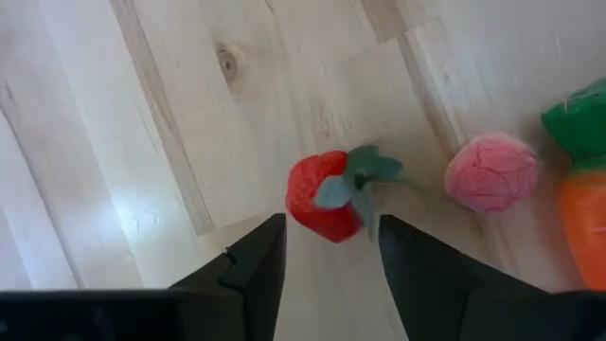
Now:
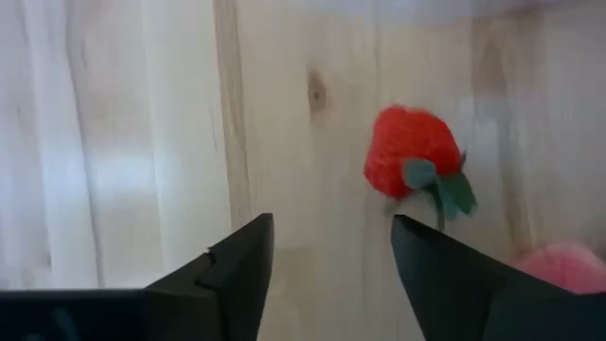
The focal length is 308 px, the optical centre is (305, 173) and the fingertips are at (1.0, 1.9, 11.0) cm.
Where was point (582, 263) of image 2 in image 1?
[496, 144]
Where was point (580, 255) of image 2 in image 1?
[495, 139]
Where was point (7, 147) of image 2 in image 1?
out of view
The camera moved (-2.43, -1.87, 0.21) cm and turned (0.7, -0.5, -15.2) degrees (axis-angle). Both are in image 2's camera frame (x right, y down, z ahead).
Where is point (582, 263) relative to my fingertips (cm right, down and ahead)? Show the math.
Same point in image 1: (496, 144)
Lens distortion: small
Without the rotation = (496, 144) rotated by (-0.7, 0.5, 15.2) degrees = (500, 199)
Disparity in x = 500 - 582 = -82 px
Pixels from centre = 500 - 305 = 195 px
Depth = (focal length × move right - pixels from centre × move ahead) / disparity = (308 × (-2.43) - 195 × 0.21) / (-82) = (-748.44 - 40.95) / (-82) = -789.39 / (-82) = 9.6 cm
Right of the camera ≈ 8.8 cm
Down from the camera ≈ 2.9 cm
Offset = (right, down, depth) - fingertips = (8.8, 2.9, 9.6) - (1.0, 1.9, 11.0) = (7.8, 1.0, -1.4) cm
Between the fingers? no
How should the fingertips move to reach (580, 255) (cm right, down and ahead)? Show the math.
Same point in image 1: (495, 139)
Lens distortion: small
Without the rotation = (495, 139) rotated by (-0.7, 0.5, 15.2) degrees = (500, 194)
Disparity in x = 500 - 580 = -80 px
Pixels from centre = 500 - 305 = 195 px
Depth = (focal length × move right - pixels from centre × move ahead) / disparity = (308 × (-2.43) - 195 × 0.21) / (-80) = (-748.44 - 40.95) / (-80) = -789.39 / (-80) = 9.9 cm
Right of the camera = (x - centre x) × depth / focal length = (580 - 305) × 9.9 / 308 = 8.8 cm
Down from the camera = (y - centre y) × depth / focal length = (255 - 173) × 9.9 / 308 = 2.6 cm
Offset = (right, down, depth) - fingertips = (8.8, 2.6, 9.9) - (1.0, 1.9, 11.0) = (7.8, 0.7, -1.1) cm
Between the fingers? no
